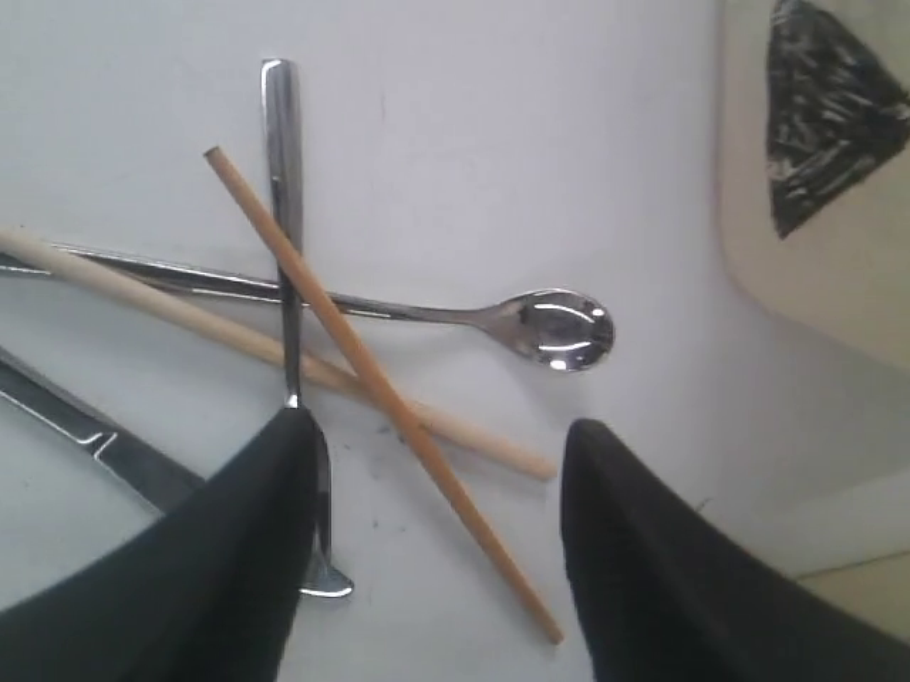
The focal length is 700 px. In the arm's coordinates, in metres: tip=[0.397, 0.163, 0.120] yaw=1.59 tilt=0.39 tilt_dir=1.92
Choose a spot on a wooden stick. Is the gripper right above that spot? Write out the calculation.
Wooden stick: at (295, 269)
Where the gripper would land: (316, 331)
Gap right in the picture ≈ -0.008 m
Gap up in the picture ≈ 0.022 m
Picture right, in the arm's axes = (cos(yaw), sin(yaw)) = (cos(1.59), sin(1.59)) = (-0.019, 1.000)
Picture up, in the arm's axes = (-sin(yaw), cos(yaw)) = (-1.000, -0.019)
Move = gap right · picture right + gap up · picture up = -0.008 · (-0.019, 1.000) + 0.022 · (-1.000, -0.019) = (-0.022, -0.008) m
Target = tip + move = (0.397, 0.163) + (-0.022, -0.008) = (0.375, 0.155) m
Distance to move = √((-0.022)² + (-0.008)²) = 0.023 m
Lined up (within 0.02 m)? 0.023 ≥ 0.02, so no
